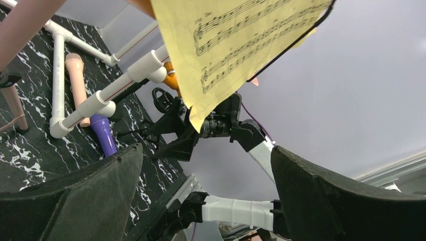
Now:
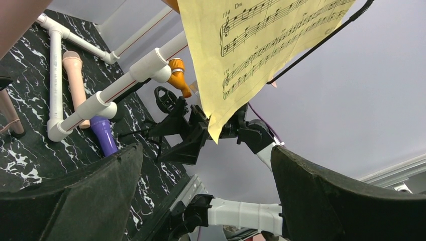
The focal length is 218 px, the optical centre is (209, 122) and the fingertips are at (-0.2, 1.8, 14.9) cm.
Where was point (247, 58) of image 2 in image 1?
[223, 58]
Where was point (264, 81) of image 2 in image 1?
[244, 79]
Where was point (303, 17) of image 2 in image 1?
[274, 23]
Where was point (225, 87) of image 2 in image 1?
[204, 82]
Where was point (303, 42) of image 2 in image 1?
[279, 45]
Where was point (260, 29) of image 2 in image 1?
[233, 33]
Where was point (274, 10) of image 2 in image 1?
[243, 17]
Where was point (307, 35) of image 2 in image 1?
[282, 39]
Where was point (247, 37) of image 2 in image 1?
[220, 40]
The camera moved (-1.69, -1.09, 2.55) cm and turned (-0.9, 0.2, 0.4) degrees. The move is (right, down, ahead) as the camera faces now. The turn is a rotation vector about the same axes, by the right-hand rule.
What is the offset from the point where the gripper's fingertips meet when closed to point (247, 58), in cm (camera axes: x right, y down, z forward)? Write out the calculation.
In image 1: (223, 58)
Lens distortion: small
Without the rotation = (223, 58) rotated by (0.9, -0.2, -0.4) degrees = (222, 54)
Shift in x = 222 − 247 = -25 px
Pixels from centre = 222 − 209 = 13 px
Depth = (focal length × move right − pixels from centre × move ahead) ÷ shift = (218 × (-1.69) − 13 × 2.55) ÷ (-25) = (-368.42 − 33.15) ÷ (-25) = -401.57 ÷ (-25) = 16.1 cm
Right of the camera = (x − centre x) × depth ÷ focal length = (247 − 209) × 16.1 ÷ 218 = 2.8 cm
Down from the camera = (y − centre y) × depth ÷ focal length = (58 − 122) × 16.1 ÷ 218 = -4.7 cm
Offset = (right, down, depth) − fingertips = (2.8, -4.7, 16.1) − (-0.2, 1.8, 14.9) = (3.0, -6.5, 1.2) cm
Between the fingers? no
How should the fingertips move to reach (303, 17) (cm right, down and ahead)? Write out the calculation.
In image 1: (274, 23)
Lens distortion: small
Without the rotation = (274, 23) rotated by (0.9, -0.2, -0.4) degrees = (273, 18)
Shift in x = 273 − 303 = -30 px
Pixels from centre = 273 − 209 = 64 px
Depth = (focal length × move right − pixels from centre × move ahead) ÷ shift = (218 × (-1.69) − 64 × 2.55) ÷ (-30) = (-368.42 − 163.2) ÷ (-30) = -531.62 ÷ (-30) = 17.7 cm
Right of the camera ≈ 7.8 cm
Down from the camera ≈ -8.7 cm
Offset = (right, down, depth) − fingertips = (7.8, -8.7, 17.7) − (-0.2, 1.8, 14.9) = (8.0, -10.5, 2.8) cm
Between the fingers? no
